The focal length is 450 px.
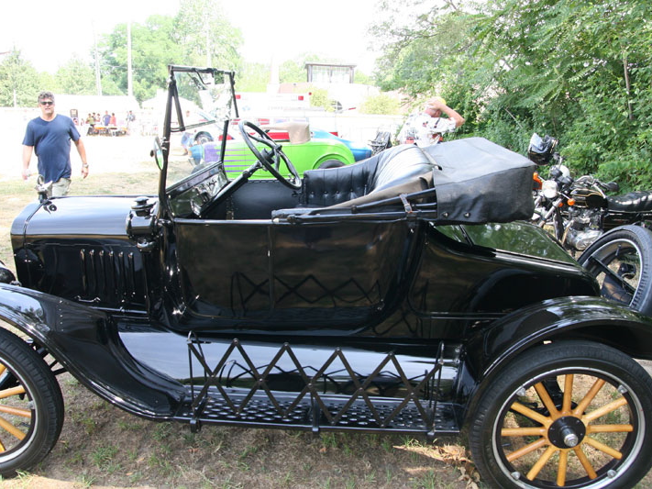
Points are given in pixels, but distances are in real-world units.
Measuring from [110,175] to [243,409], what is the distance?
10.0 meters

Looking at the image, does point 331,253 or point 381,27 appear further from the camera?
point 381,27

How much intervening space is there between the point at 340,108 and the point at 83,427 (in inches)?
1033

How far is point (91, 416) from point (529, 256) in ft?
8.43

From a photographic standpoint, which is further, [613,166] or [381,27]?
[381,27]

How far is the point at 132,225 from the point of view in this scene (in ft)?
7.42

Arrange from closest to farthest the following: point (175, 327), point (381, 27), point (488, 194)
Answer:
point (488, 194) → point (175, 327) → point (381, 27)

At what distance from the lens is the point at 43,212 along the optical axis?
8.64ft

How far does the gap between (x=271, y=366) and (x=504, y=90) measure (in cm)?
844

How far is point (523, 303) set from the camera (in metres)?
2.21

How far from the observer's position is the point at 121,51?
5623 centimetres

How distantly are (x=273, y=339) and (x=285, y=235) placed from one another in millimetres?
605

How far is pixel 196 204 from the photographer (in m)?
2.64

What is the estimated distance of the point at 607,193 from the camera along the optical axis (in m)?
5.31

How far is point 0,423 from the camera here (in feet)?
6.95

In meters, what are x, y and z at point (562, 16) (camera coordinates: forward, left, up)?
(5.83, -3.09, 2.97)

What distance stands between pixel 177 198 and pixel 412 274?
1.30 metres

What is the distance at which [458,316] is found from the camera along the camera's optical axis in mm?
2197

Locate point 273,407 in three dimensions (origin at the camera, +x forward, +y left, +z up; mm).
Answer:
(2095, 242, -757)

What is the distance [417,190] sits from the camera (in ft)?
6.59

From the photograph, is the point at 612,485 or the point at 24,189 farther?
the point at 24,189

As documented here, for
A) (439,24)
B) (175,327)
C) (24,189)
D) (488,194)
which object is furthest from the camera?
(439,24)

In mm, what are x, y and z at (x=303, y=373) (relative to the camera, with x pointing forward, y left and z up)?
(2081, 101, -597)
